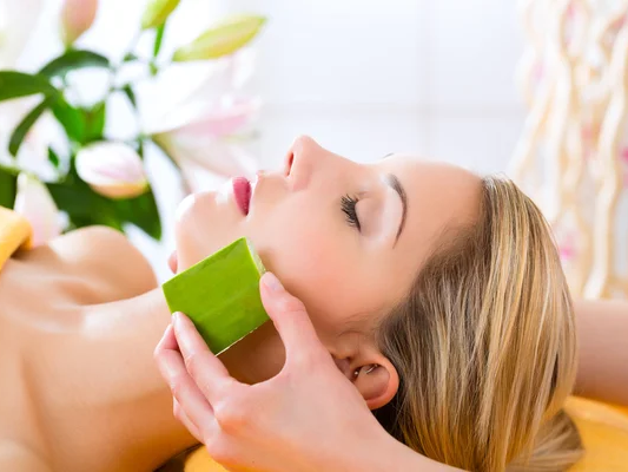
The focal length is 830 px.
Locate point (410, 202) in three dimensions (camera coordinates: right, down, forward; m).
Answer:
(0.12, -0.04, 1.06)

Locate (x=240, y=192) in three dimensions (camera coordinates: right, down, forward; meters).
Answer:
(-0.09, -0.05, 1.06)

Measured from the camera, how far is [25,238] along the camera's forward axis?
130 cm

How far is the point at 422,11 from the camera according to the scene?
2513 millimetres

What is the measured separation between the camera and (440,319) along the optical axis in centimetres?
104

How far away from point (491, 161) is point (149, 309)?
5.51ft

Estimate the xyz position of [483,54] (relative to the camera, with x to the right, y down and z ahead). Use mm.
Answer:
(521, -556, 2555)

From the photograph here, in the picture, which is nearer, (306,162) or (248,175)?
(306,162)

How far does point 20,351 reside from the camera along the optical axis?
43.6 inches

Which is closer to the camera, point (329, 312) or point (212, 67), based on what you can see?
point (329, 312)

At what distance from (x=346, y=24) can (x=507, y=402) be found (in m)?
1.70

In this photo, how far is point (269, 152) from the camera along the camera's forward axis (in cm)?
254

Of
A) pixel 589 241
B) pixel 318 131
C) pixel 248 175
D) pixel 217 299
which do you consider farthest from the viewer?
pixel 318 131

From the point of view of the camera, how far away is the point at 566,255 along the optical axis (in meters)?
2.24

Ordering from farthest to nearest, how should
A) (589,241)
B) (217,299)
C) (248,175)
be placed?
(589,241)
(248,175)
(217,299)

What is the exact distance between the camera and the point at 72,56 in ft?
4.67

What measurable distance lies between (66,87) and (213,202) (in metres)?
0.54

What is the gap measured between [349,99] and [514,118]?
523 mm

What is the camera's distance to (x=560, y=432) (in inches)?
48.4

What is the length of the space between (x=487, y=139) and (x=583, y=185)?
33 cm

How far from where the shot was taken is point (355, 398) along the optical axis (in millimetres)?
938

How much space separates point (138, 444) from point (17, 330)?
0.73 feet

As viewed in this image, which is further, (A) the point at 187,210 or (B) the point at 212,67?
(B) the point at 212,67
